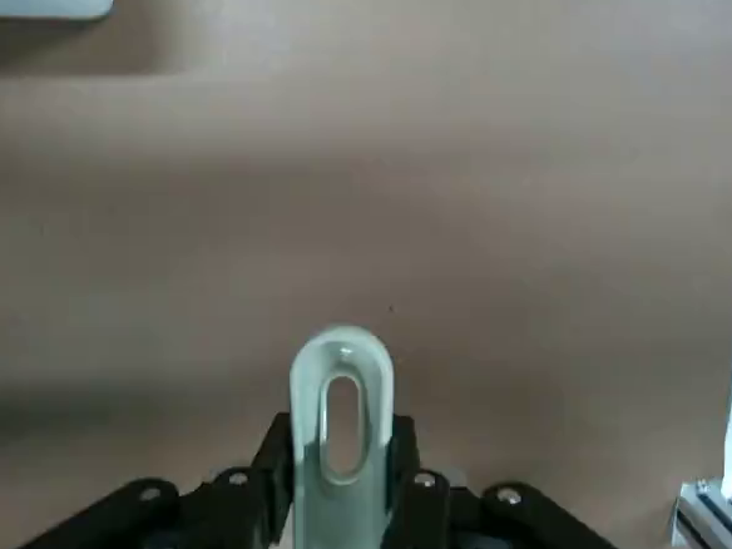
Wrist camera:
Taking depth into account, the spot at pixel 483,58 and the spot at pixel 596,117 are 9.5 cm apart.
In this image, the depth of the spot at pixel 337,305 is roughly 39.5 cm.
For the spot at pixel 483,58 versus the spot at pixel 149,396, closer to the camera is the spot at pixel 483,58.
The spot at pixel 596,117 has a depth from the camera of 35.7 cm.
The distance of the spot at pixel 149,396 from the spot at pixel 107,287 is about 10.1 cm.
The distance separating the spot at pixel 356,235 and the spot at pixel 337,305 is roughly 6.0 cm.
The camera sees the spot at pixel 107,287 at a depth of 38.8 cm.
